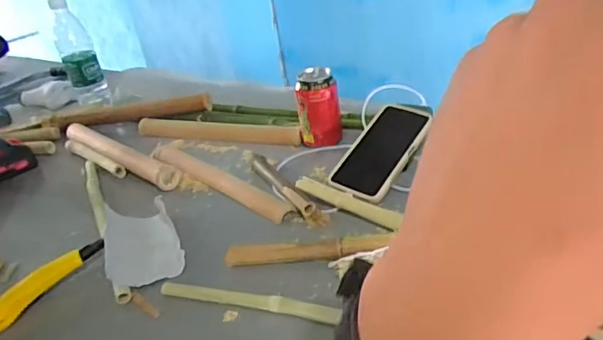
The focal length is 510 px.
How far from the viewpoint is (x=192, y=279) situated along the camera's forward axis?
0.607 metres

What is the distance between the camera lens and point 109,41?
2.080 m

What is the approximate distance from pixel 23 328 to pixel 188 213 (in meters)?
0.216

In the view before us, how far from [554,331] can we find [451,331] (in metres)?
0.026

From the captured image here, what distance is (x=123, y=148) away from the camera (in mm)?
814

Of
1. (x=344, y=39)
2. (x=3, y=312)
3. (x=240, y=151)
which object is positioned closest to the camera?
(x=3, y=312)

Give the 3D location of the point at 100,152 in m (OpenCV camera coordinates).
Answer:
(-0.311, -0.026, 0.817)

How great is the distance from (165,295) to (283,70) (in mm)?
1130

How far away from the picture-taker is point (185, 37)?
1.519 m

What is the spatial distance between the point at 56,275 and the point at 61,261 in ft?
0.056

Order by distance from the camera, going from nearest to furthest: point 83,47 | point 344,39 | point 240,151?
point 240,151
point 83,47
point 344,39

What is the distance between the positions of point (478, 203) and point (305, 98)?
0.627 metres

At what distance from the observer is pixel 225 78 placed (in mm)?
1519

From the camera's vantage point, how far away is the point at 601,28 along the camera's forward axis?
0.116 metres

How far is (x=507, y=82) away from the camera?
0.132 meters

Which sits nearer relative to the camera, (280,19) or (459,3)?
(459,3)

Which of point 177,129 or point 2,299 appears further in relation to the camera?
point 177,129

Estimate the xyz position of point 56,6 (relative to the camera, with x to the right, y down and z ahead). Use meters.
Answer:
(-0.438, -0.292, 0.955)

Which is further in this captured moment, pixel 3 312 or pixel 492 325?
pixel 3 312

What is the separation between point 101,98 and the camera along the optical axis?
1.044m

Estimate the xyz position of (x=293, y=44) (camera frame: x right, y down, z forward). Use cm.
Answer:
(-2.4, -37.9, 156.3)

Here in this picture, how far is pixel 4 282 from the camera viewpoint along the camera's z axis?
622 mm

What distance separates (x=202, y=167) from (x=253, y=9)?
34.64 inches
